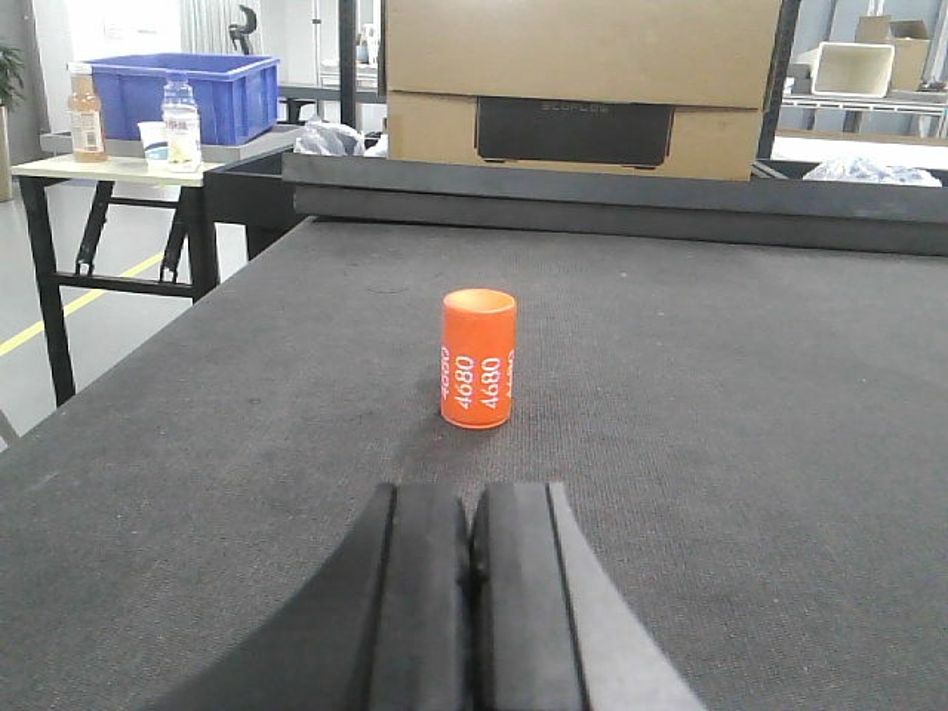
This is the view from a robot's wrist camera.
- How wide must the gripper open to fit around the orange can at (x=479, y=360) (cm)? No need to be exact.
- about 4 centimeters
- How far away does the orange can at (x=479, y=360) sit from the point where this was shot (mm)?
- about 436 millimeters
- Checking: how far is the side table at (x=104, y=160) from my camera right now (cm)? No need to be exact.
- about 153 centimeters
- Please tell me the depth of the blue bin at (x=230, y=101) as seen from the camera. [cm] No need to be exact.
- about 153 centimeters
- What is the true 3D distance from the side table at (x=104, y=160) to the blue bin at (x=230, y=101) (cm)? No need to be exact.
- about 29 centimeters
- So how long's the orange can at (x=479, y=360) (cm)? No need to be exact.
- about 9 centimeters
